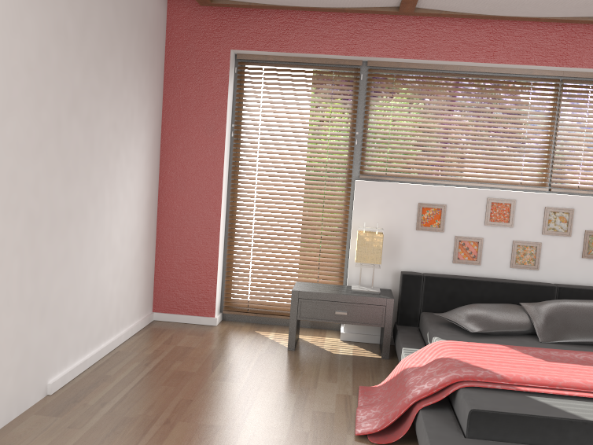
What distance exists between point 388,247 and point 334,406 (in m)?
1.71

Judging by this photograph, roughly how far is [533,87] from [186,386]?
337cm

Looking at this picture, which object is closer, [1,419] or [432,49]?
[1,419]

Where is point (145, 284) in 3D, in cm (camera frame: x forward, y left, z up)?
(520, 113, -46)

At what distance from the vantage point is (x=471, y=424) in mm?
2876

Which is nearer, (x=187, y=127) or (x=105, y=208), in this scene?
(x=105, y=208)

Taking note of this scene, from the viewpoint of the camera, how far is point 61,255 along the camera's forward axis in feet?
11.9

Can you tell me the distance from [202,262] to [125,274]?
2.63 ft

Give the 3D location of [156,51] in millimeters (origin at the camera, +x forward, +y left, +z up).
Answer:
(5060, 1013, 1231)

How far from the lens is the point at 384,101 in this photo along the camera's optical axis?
5.34 m

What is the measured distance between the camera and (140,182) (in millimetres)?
4893

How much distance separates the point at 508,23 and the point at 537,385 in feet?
9.51

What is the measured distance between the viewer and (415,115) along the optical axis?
17.5ft

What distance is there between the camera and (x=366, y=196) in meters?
5.13

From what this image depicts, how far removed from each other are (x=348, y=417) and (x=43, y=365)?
1.58 m

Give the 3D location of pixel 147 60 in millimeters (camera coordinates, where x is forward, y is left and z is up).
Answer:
(4867, 1035, 1125)

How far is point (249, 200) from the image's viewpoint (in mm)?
5497

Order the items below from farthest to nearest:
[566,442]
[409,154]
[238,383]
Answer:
[409,154]
[238,383]
[566,442]

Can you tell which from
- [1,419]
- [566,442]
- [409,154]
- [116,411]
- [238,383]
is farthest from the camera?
[409,154]

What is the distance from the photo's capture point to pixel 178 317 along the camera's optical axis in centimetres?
539

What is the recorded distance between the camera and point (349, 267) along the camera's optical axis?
5.18 m

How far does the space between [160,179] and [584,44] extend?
323 cm

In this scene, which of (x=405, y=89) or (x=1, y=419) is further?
(x=405, y=89)
